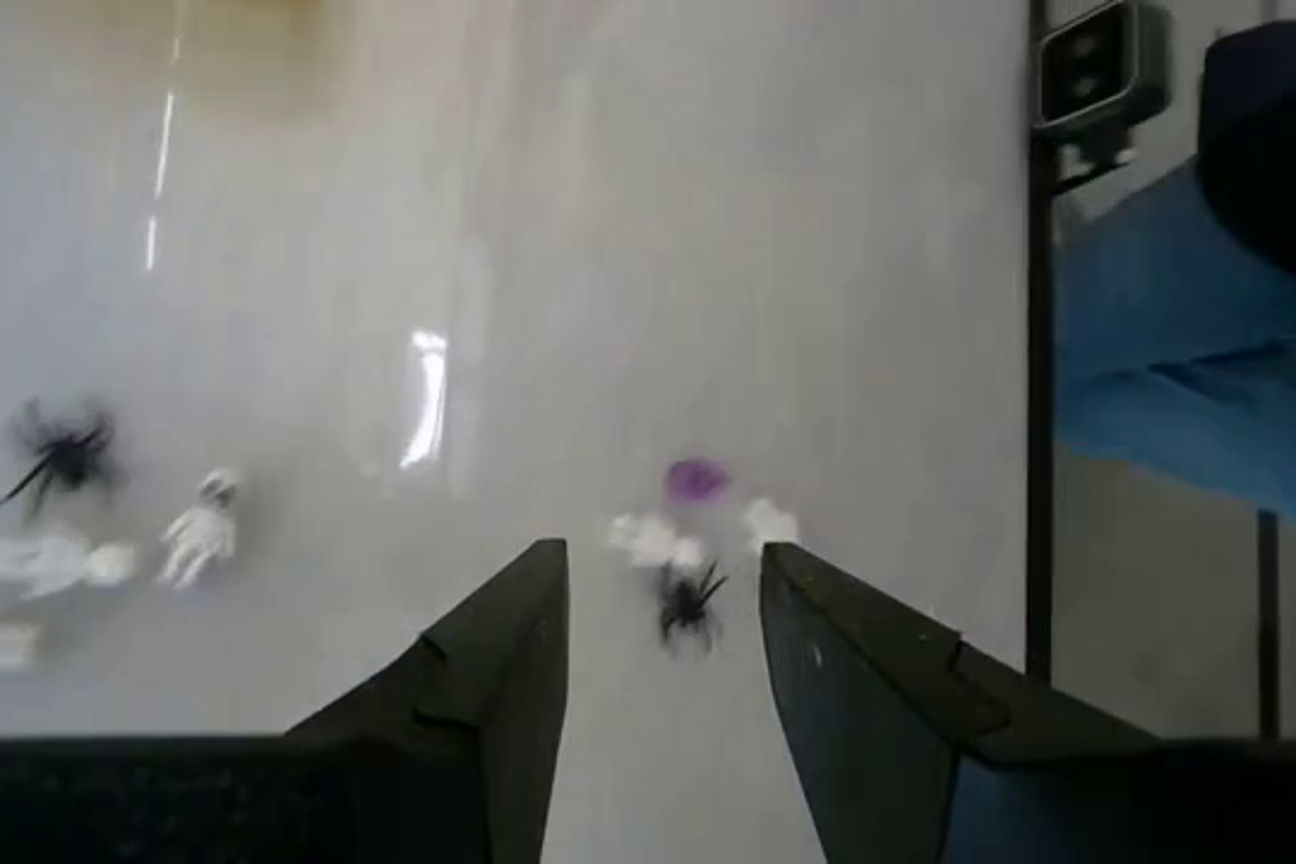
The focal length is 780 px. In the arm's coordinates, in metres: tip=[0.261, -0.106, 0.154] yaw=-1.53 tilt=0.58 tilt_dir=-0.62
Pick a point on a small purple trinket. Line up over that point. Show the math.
Small purple trinket: pixel (694, 476)
Going straight down, the gripper lands at: (452, 542)
Offset right in the image ≈ 0.089 m
Offset up in the image ≈ 0.023 m
Image right, in the arm's axes = (cos(yaw), sin(yaw)) = (cos(-1.53), sin(-1.53)) = (0.041, -0.999)
Image up, in the arm's axes = (-sin(yaw), cos(yaw)) = (0.999, 0.041)
Move = offset right × image right + offset up × image up = 0.089 × (0.041, -0.999) + 0.023 × (0.999, 0.041) = (0.027, -0.088) m
Goal = tip + move = (0.261, -0.106) + (0.027, -0.088) = (0.288, -0.194) m
Distance to move = √(0.027² + (-0.088)²) = 0.092 m
Lined up to begin with (within 0.02 m)? 0.092 ≥ 0.02, so no
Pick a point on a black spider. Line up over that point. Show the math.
Black spider: pixel (66, 445)
Going straight down, the gripper lands at: (452, 542)
Offset right in the image ≈ -0.111 m
Offset up in the image ≈ 0.030 m
Image right, in the arm's axes = (cos(yaw), sin(yaw)) = (cos(-1.53), sin(-1.53)) = (0.041, -0.999)
Image up, in the arm's axes = (-sin(yaw), cos(yaw)) = (0.999, 0.041)
Move = offset right × image right + offset up × image up = -0.111 × (0.041, -0.999) + 0.030 × (0.999, 0.041) = (0.025, 0.112) m
Goal = tip + move = (0.261, -0.106) + (0.025, 0.112) = (0.286, 0.006) m
Distance to move = √(0.025² + 0.112²) = 0.115 m
Lined up to begin with (within 0.02 m)? 0.115 ≥ 0.02, so no
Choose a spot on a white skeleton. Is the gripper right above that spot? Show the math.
White skeleton: pixel (202, 531)
Going straight down, the gripper lands at: (452, 542)
Offset right in the image ≈ -0.075 m
Offset up in the image ≈ 0.005 m
Image right, in the arm's axes = (cos(yaw), sin(yaw)) = (cos(-1.53), sin(-1.53)) = (0.041, -0.999)
Image up, in the arm's axes = (-sin(yaw), cos(yaw)) = (0.999, 0.041)
Move = offset right × image right + offset up × image up = -0.075 × (0.041, -0.999) + 0.005 × (0.999, 0.041) = (0.002, 0.075) m
Goal = tip + move = (0.261, -0.106) + (0.002, 0.075) = (0.263, -0.031) m
Distance to move = √(0.002² + 0.075²) = 0.075 m
Lined up (within 0.02 m)? 0.075 ≥ 0.02, so no
